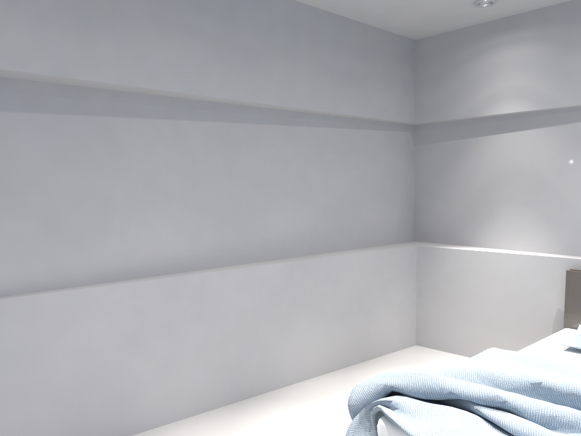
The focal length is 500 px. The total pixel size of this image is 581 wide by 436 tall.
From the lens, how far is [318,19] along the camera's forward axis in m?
3.72

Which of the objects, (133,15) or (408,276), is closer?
(133,15)

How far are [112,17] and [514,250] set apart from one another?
3374 mm

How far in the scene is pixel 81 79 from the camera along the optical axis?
102 inches

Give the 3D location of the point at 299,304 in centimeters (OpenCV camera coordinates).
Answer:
(7, 63, 367)

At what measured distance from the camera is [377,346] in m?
4.21

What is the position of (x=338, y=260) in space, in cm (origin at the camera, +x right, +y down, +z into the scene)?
(37, 33, 389)

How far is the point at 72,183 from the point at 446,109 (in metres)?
3.12

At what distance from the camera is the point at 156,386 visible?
3017 mm

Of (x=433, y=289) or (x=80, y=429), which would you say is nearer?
(x=80, y=429)

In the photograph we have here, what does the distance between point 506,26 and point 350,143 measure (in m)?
1.51

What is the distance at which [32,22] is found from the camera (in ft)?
7.93

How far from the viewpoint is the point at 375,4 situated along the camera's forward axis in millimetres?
3660

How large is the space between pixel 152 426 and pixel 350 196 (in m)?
2.28

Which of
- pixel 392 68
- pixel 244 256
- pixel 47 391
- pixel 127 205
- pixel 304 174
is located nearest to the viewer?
pixel 47 391

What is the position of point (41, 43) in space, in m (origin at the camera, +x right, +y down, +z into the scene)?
(-1.21, -0.85, 2.45)

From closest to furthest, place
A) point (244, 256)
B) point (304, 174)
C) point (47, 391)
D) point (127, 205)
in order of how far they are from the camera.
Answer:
point (47, 391) → point (127, 205) → point (244, 256) → point (304, 174)

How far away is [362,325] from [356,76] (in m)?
2.01

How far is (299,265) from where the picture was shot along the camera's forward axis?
3.65m

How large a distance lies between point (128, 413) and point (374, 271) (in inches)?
84.8

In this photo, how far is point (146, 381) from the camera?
297 centimetres

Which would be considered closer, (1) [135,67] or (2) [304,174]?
(1) [135,67]

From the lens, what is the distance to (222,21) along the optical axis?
315 cm
